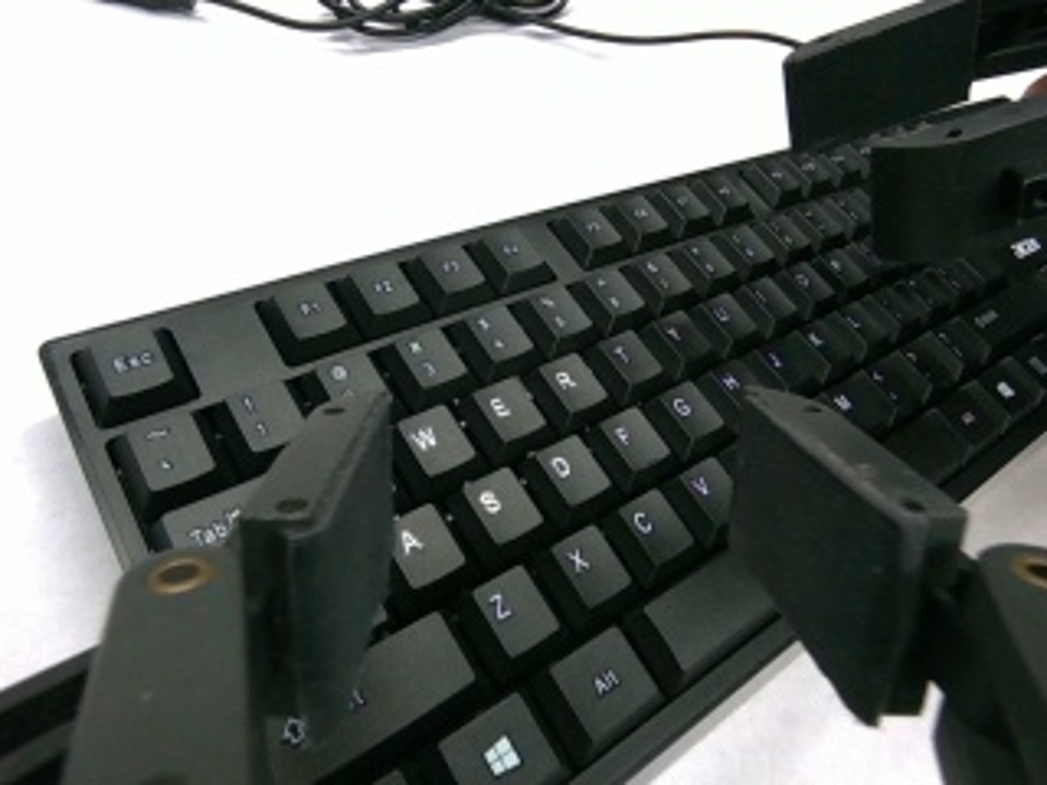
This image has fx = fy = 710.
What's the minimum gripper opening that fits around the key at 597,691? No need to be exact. About 2 cm
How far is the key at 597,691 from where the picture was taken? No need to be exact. About 13 cm
